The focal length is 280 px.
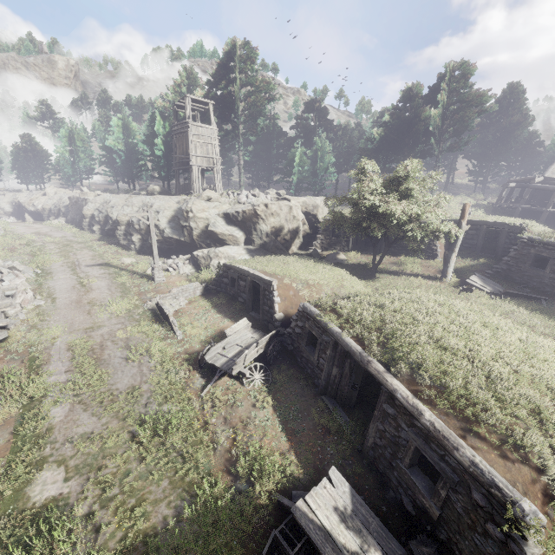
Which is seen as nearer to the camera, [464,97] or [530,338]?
[530,338]

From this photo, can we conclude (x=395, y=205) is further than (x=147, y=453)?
Yes

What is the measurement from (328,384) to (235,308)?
7550 millimetres

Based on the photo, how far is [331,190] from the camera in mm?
62750

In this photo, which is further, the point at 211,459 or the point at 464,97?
the point at 464,97

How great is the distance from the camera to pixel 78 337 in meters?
12.7

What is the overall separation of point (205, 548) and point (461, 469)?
5879 mm

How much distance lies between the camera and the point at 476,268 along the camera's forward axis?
18750 millimetres

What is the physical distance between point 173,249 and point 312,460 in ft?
64.7

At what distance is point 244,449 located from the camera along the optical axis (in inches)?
333

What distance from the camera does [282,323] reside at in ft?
43.7

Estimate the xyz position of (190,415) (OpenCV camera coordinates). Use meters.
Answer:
(-2.87, 4.56, 9.15)

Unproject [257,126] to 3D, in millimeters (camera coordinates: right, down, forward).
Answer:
(-2305, -17876, 32781)

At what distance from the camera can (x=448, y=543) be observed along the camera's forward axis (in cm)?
609

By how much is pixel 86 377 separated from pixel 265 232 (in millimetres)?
14736

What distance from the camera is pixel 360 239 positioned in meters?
23.4

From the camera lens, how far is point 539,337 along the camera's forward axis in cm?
952

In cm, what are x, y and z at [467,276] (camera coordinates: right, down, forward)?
(1239, -8, 1806)

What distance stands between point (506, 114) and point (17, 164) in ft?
300

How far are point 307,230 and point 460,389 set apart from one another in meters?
22.4

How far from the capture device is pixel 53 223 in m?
36.6

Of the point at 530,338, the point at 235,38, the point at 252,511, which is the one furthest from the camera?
the point at 235,38

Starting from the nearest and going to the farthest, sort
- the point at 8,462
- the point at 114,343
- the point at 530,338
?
the point at 8,462, the point at 530,338, the point at 114,343
